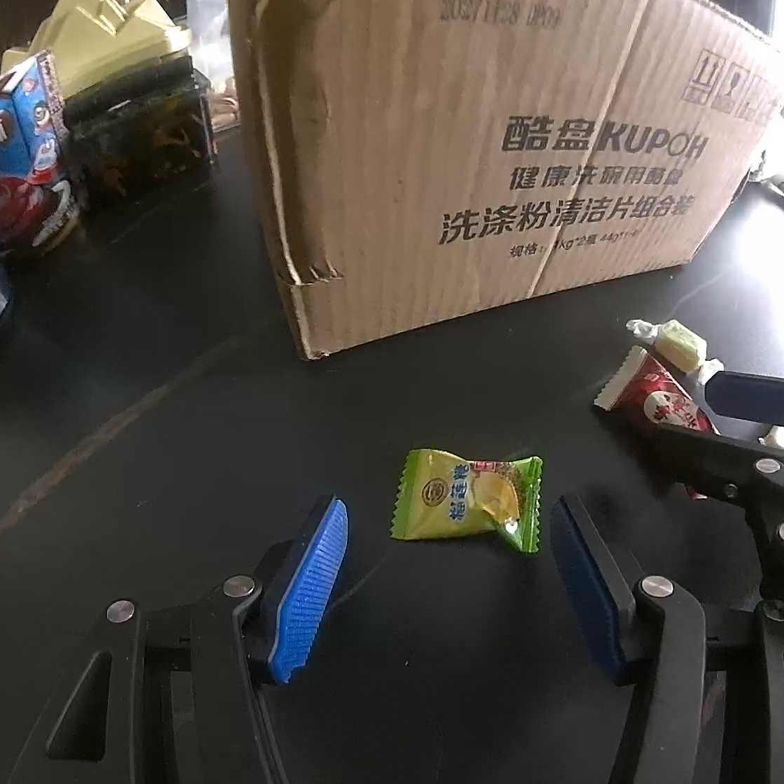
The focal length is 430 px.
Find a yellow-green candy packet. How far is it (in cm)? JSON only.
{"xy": [447, 494], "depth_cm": 13.3}
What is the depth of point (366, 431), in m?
0.150
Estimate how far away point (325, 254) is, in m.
0.118
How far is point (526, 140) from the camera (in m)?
0.110
